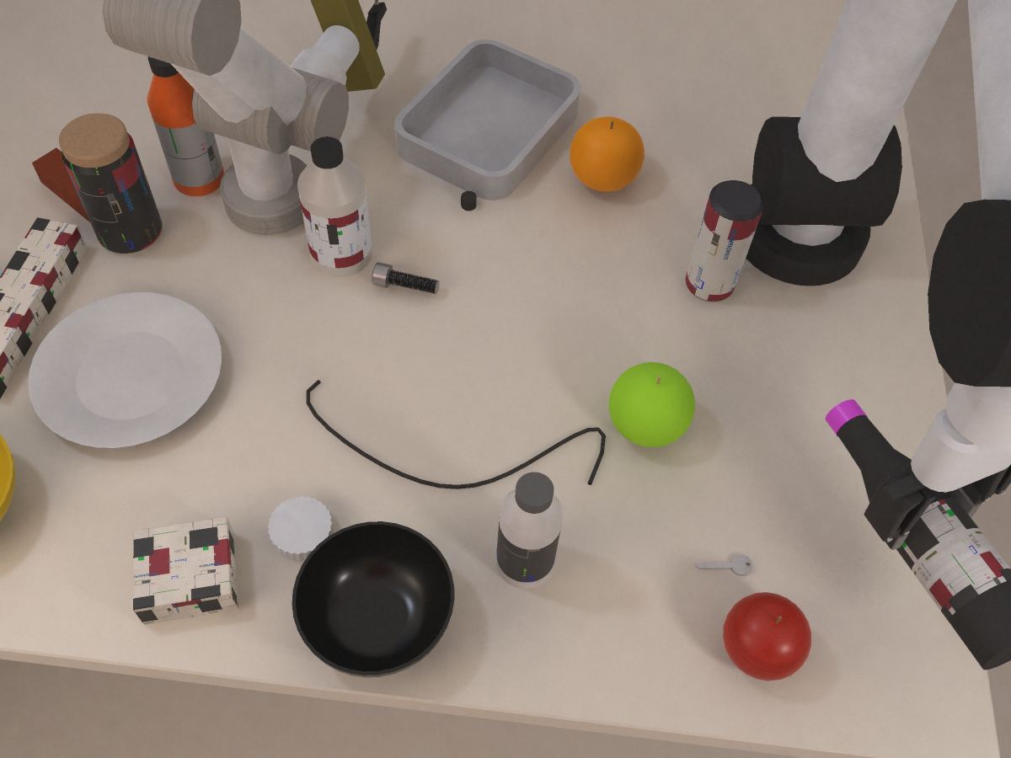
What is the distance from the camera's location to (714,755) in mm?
1610

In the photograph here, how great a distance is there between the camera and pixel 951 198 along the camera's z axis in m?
2.285

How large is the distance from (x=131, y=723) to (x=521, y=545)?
3.431 feet

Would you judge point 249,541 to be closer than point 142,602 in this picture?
No

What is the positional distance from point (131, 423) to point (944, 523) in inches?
28.28

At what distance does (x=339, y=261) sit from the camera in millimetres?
1073

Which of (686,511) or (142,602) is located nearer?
(142,602)

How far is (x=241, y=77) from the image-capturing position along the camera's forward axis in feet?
3.037

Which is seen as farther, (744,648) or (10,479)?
(10,479)

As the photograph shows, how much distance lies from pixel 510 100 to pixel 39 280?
570 mm

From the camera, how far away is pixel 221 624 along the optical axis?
0.883 meters

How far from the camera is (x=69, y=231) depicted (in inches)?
42.00

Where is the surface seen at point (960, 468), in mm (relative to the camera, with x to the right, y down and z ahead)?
(312, 62, 709)

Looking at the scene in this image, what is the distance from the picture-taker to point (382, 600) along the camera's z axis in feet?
2.942

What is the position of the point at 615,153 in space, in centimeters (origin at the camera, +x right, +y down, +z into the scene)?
(11.9, -24.3, 111.6)

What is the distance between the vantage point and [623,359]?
1051 millimetres

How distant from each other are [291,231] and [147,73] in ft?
1.039
